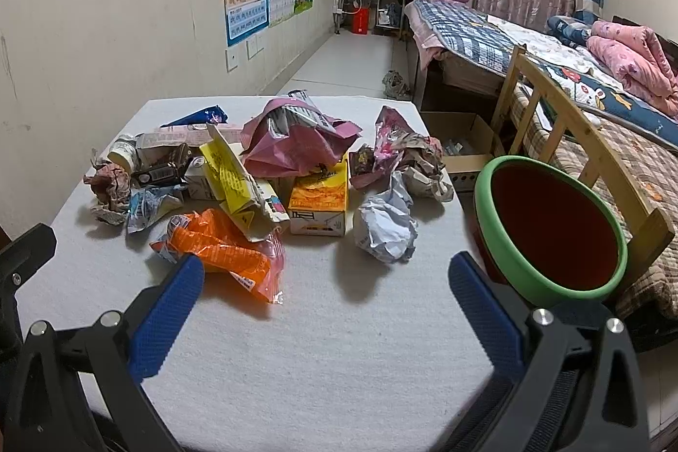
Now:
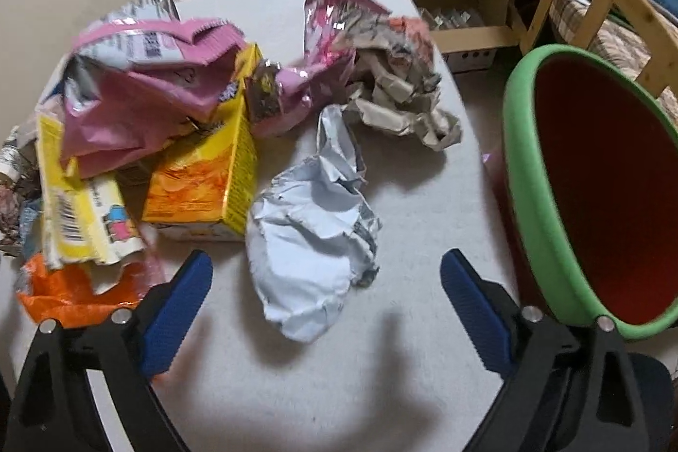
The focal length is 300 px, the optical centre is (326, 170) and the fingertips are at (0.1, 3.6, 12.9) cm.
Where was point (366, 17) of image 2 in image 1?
[411, 134]
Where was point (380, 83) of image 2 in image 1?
[419, 163]
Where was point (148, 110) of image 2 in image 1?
[306, 152]
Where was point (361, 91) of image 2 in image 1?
[409, 167]
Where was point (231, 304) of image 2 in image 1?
[329, 270]
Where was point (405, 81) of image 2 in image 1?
[430, 163]
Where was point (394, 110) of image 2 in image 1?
[425, 175]
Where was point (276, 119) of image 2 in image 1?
[365, 175]
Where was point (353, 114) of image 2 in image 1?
[406, 176]
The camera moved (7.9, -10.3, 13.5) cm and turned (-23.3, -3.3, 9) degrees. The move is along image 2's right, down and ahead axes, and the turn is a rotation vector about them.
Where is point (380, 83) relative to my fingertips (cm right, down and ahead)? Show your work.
Match in image 1: (419, 163)
Lens distortion: small
Corrected for the turn = (419, 163) rotated by (23.3, 3.3, -9) degrees = (437, 12)
Shift in y = 12 − 83 = -71 px
Pixels from centre = 12 − 170 = -158 px
Depth = (focal length × move down − pixels from centre × move ahead) / shift = (300 × (-10.3) − (-158) × 13.5) / (-71) = (-3090 − (-2133)) / (-71) = -957 / (-71) = 13.5 cm
Right of the camera ≈ 2.5 cm
Down from the camera ≈ -4.1 cm
From the fingertips = (right, down, depth) − fingertips = (2.5, -4.1, 13.5) − (0.1, 3.6, 12.9) = (2.4, -7.7, 0.6) cm
Between the fingers? no
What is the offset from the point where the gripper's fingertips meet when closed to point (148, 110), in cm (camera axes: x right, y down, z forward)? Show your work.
Match in image 1: (306, 152)
Lens distortion: too large to triangulate
Estimated depth ≈ 13.7 cm
Right of the camera ≈ -9.5 cm
Down from the camera ≈ -3.2 cm
From the fingertips = (right, down, depth) − fingertips = (-9.5, -3.2, 13.7) − (0.1, 3.6, 12.9) = (-9.6, -6.8, 0.8) cm
Between the fingers? no
